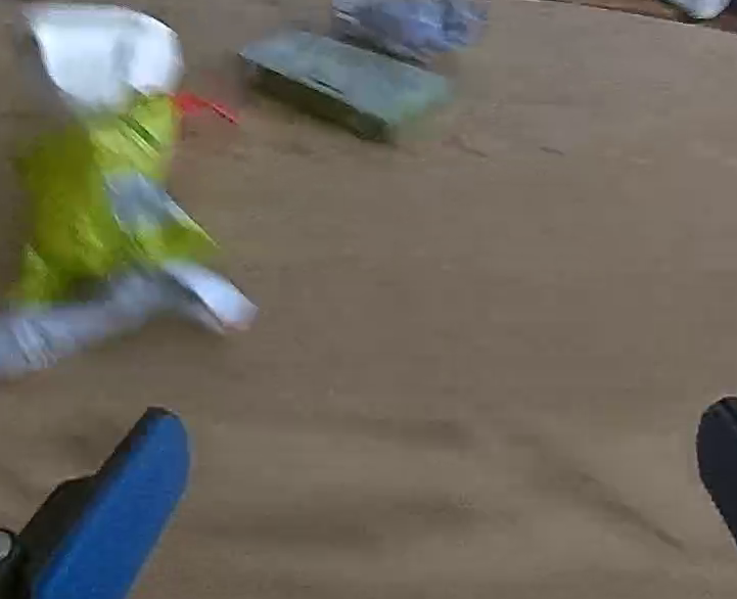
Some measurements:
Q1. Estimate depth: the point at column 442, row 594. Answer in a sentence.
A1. Seen from the camera, the point at column 442, row 594 lies at a depth of 156 mm.

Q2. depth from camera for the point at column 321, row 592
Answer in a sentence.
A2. From the look of it, the point at column 321, row 592 is 155 mm from the camera.

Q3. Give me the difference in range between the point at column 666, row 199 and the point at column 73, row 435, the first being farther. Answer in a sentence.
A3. Behind the point at column 73, row 435, at a greater camera distance, sits the point at column 666, row 199, by 89 mm.

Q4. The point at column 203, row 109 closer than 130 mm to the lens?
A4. nope

